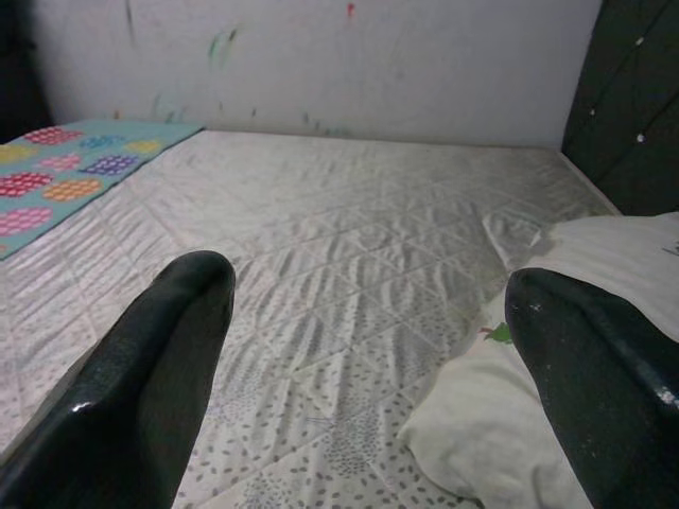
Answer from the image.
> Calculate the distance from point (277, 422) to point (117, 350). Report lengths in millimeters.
I get 493mm.
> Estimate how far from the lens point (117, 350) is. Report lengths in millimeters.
Somewhere near 63mm.
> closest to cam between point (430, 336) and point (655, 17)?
Point (430, 336) is closest.
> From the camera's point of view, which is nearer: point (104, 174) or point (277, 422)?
Point (277, 422) is closer.
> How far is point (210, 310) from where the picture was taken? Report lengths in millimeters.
Estimated at 87mm.
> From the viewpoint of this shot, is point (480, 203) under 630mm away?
no
